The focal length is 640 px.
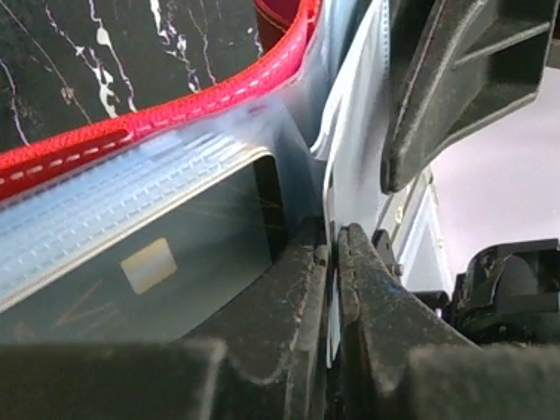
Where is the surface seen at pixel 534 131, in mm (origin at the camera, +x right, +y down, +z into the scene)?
(259, -80, 630)

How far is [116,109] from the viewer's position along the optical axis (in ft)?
0.83

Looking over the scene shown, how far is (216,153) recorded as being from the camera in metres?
0.12

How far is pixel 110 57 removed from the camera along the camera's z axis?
9.93 inches

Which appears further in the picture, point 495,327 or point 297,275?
point 495,327

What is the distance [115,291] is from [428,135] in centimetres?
8.9

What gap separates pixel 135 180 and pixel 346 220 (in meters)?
0.05

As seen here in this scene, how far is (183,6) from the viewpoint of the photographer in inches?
11.77

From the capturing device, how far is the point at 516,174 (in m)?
0.66

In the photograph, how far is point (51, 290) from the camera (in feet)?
0.34

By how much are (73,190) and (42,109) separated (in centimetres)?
12.0

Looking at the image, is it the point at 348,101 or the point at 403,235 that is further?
the point at 403,235

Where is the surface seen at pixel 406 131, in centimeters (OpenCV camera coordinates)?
(3.1, -1.9, 15.2)

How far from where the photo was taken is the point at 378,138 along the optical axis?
161 millimetres

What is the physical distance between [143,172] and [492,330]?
31.3 centimetres

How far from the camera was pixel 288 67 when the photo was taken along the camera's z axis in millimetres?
126

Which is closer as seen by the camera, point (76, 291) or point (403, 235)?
point (76, 291)

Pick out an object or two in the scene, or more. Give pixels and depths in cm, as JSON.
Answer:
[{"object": "dark credit card", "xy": [146, 264], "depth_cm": 11.7}]
